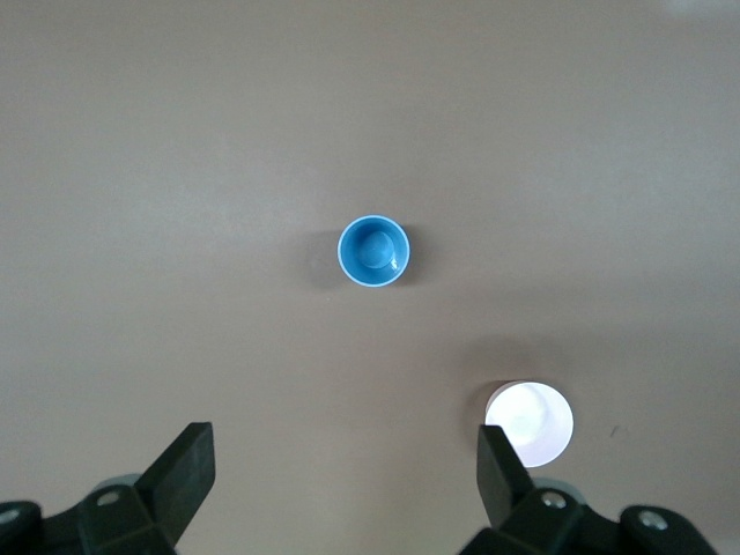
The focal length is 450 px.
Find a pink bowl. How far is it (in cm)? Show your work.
Position in the image: (530, 423)
Opposite edges: (501, 386), (562, 451)
Span in pixels = sqrt((562 - 501)^2 + (451 - 386)^2) = 89 px
Physical span: about 12.4 cm
Distance = focal length * physical span / span in pixels = 450 * 12.4 / 89 = 62.7 cm
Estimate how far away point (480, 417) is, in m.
0.64
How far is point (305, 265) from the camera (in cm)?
62.2
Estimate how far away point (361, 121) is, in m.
0.61
